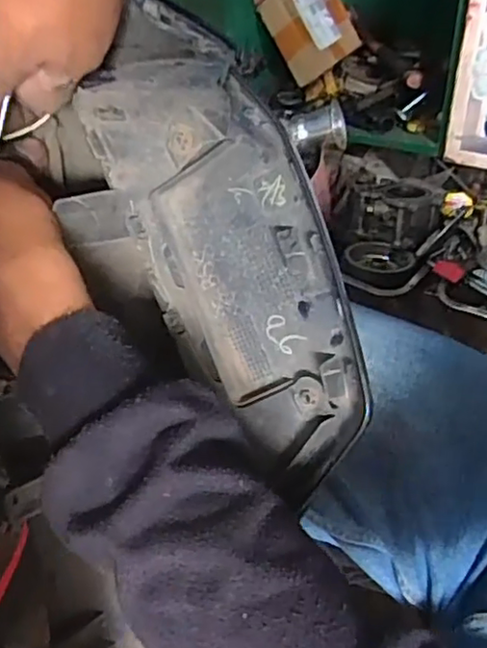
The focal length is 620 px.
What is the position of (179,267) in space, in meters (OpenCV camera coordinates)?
(-0.032, -0.026, 0.318)

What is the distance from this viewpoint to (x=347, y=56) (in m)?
1.265

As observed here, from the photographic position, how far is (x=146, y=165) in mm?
314

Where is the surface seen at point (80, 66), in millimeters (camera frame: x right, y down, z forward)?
(-70, -108, 290)

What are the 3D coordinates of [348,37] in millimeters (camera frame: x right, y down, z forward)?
(205, -539, 1276)

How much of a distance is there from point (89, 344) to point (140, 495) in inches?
2.65

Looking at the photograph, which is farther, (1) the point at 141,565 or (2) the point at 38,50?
(2) the point at 38,50

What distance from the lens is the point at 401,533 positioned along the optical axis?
0.399 metres

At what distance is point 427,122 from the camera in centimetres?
112.7

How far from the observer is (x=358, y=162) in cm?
109.9

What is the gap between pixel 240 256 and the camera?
31.2 cm

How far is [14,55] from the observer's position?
0.928ft

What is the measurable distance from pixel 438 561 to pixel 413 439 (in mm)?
94

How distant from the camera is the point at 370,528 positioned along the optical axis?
1.321ft

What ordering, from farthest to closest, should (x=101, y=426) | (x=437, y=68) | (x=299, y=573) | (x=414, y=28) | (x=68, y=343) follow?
(x=414, y=28) > (x=437, y=68) > (x=68, y=343) > (x=101, y=426) > (x=299, y=573)

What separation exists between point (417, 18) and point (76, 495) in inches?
56.23

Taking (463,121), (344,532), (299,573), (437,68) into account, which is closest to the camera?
(299,573)

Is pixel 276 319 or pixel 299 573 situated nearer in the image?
pixel 299 573

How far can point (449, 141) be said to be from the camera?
1069 millimetres

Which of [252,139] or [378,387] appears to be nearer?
[252,139]

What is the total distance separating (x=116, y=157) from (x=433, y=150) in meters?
0.930

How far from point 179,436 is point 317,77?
3.746ft

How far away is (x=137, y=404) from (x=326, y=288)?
0.115 metres
